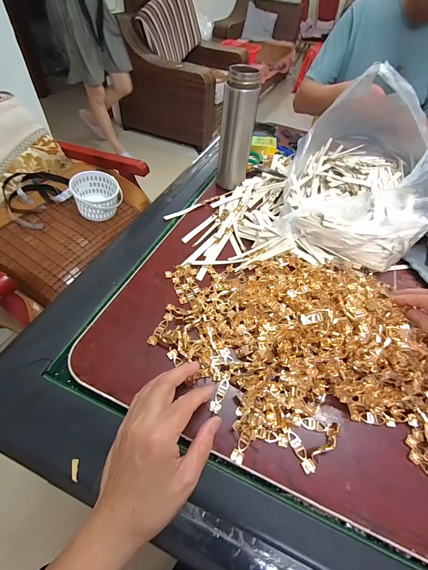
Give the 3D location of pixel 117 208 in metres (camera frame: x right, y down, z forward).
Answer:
(-0.322, -0.254, 0.892)

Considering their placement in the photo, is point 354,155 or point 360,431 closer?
point 360,431

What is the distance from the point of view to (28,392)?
0.986 ft

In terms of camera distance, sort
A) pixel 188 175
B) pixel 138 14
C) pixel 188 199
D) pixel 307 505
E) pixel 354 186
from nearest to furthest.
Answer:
1. pixel 307 505
2. pixel 354 186
3. pixel 188 199
4. pixel 188 175
5. pixel 138 14

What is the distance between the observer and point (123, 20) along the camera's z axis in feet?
6.232

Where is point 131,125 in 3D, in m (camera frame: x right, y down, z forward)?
(-0.719, -1.390, 2.336)

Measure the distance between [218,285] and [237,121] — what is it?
0.315m

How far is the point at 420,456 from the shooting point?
0.295 m

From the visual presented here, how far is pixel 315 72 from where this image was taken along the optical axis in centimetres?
91.7

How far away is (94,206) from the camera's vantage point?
0.787 meters

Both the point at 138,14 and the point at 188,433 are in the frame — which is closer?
the point at 188,433

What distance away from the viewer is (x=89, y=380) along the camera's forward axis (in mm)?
317

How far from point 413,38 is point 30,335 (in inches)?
49.23

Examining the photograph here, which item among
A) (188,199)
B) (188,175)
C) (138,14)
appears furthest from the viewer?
(138,14)

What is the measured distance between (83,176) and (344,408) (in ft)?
3.001

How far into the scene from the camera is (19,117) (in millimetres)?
832

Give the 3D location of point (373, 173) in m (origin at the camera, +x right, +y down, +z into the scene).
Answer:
(0.295, -0.207, 0.495)

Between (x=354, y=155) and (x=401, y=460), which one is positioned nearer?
(x=401, y=460)

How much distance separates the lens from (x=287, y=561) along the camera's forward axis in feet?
0.792

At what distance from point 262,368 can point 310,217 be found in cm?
26.1

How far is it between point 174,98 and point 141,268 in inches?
88.17

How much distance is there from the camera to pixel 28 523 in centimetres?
100.5

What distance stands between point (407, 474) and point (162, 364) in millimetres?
295
